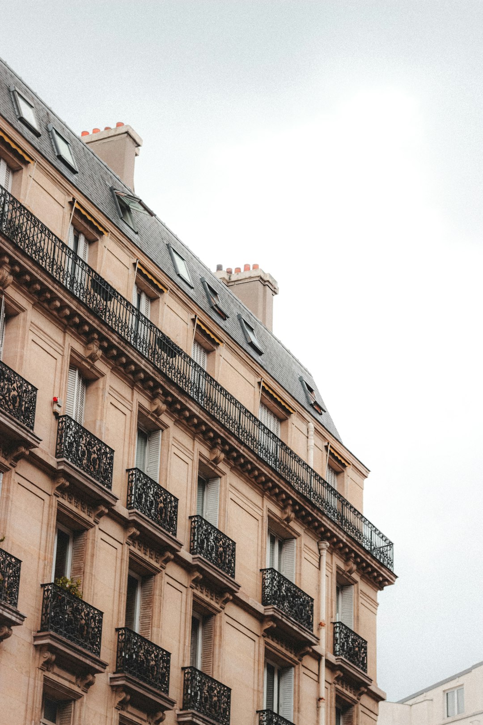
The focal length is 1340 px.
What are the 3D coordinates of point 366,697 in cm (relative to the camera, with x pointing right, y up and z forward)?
(312, -836, 3331)

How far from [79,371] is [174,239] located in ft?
24.9

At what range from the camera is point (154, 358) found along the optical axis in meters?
27.8

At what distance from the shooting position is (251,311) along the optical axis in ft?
122

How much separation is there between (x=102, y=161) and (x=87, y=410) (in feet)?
25.3

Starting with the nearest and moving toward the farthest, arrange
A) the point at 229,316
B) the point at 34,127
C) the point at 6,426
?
1. the point at 6,426
2. the point at 34,127
3. the point at 229,316

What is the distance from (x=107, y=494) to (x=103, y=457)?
91cm

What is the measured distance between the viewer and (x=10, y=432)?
2256cm

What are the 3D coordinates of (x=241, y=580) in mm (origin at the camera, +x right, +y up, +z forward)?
(-5, -4720, 28984)

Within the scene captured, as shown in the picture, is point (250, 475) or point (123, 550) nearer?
point (123, 550)

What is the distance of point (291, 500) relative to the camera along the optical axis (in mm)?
31516

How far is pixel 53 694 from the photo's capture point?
22641 millimetres

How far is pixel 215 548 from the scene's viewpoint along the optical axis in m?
28.0

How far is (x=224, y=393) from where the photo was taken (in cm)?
3017

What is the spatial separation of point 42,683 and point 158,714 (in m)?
3.40

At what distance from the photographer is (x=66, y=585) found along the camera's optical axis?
2328cm

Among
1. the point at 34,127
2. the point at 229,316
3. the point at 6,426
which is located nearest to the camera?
the point at 6,426

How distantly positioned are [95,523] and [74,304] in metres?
4.14

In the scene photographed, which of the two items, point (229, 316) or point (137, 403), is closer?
point (137, 403)

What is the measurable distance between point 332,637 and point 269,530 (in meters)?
3.10

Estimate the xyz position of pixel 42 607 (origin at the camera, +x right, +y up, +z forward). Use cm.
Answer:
(-335, -412, 2250)

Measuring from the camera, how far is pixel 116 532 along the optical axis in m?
25.3

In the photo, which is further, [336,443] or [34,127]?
[336,443]
